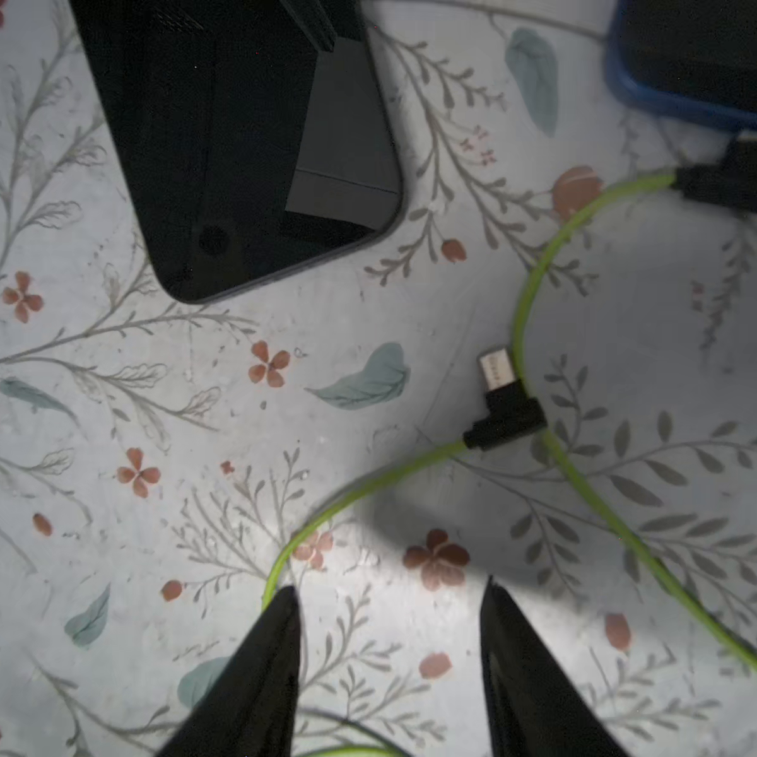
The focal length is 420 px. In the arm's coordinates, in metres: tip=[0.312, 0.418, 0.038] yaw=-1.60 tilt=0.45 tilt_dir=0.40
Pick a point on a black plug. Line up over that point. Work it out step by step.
Black plug: pixel (737, 182)
Spot straight below the gripper: (414, 565)
Error right in the image ~ 0.069 m
Error up in the image ~ 0.088 m
Image right, in the arm's axes = (cos(yaw), sin(yaw)) = (cos(-1.60), sin(-1.60)) = (-0.029, -1.000)
Image up, in the arm's axes = (-sin(yaw), cos(yaw)) = (1.000, -0.029)
Move = error right * image right + error up * image up = 0.069 * (-0.029, -1.000) + 0.088 * (1.000, -0.029) = (0.086, -0.072) m
Target = tip + move = (0.312, 0.418) + (0.086, -0.072) = (0.398, 0.346) m
Length of the move = sqrt(0.086**2 + (-0.072)**2) = 0.112 m
Already lined up (within 0.02 m)? 0.112 >= 0.02, so no
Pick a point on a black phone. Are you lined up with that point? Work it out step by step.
Black phone: pixel (240, 93)
Spot straight below the gripper: (414, 565)
Error right in the image ~ -0.042 m
Error up in the image ~ 0.115 m
Image right, in the arm's axes = (cos(yaw), sin(yaw)) = (cos(-1.60), sin(-1.60)) = (-0.029, -1.000)
Image up, in the arm's axes = (-sin(yaw), cos(yaw)) = (1.000, -0.029)
Move = error right * image right + error up * image up = -0.042 * (-0.029, -1.000) + 0.115 * (1.000, -0.029) = (0.116, 0.039) m
Target = tip + move = (0.312, 0.418) + (0.116, 0.039) = (0.428, 0.457) m
Length of the move = sqrt(0.116**2 + 0.039**2) = 0.122 m
Lined up (within 0.02 m)? 0.122 >= 0.02, so no
